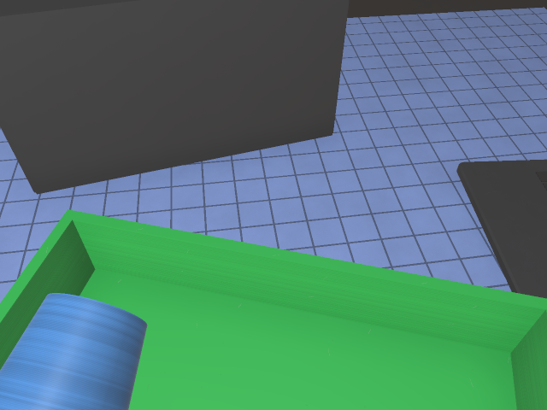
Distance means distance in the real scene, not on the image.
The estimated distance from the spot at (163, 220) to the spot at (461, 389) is 0.322 metres.
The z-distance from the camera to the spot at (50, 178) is 0.521 metres.
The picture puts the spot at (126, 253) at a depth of 0.425 metres.
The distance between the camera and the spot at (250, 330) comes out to 0.416 metres.
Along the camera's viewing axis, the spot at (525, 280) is 0.440 metres out.
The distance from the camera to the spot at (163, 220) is 0.505 metres.
